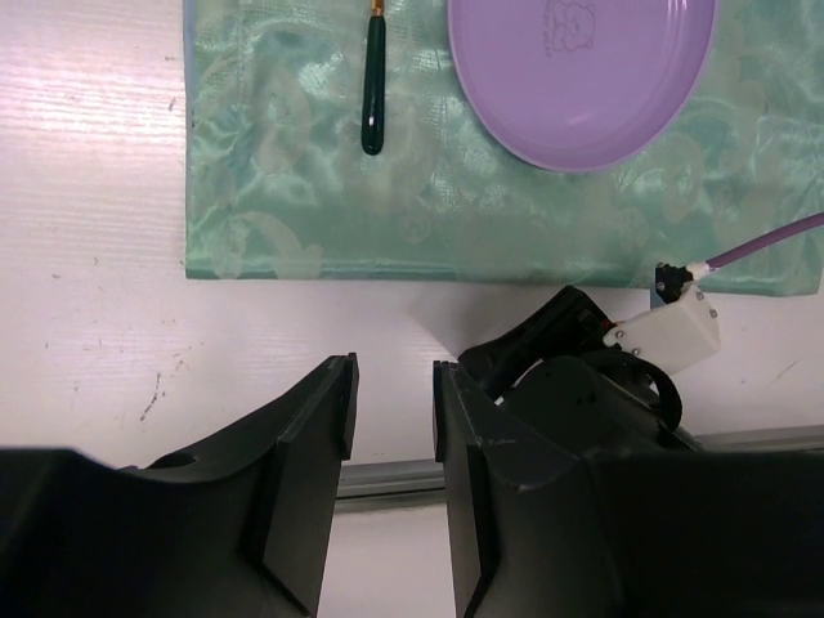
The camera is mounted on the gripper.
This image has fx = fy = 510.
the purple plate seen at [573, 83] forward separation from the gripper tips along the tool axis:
27.6 centimetres.
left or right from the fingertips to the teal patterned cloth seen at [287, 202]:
Left.
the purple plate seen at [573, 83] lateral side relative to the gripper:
Right.
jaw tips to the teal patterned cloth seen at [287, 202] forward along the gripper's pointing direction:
19.0 centimetres.
